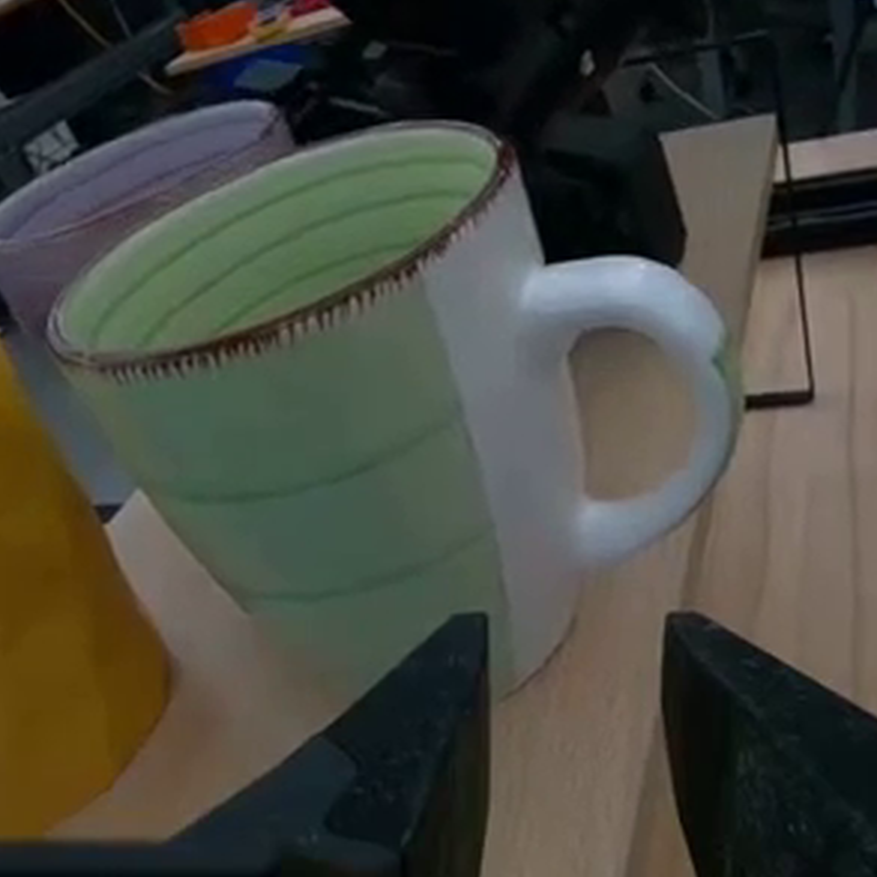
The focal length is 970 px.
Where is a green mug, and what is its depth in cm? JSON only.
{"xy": [312, 336], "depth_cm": 14.0}
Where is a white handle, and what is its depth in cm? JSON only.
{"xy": [621, 291], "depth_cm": 15.9}
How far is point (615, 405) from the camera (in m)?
0.28
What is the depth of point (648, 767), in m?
0.18
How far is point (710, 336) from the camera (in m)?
0.16
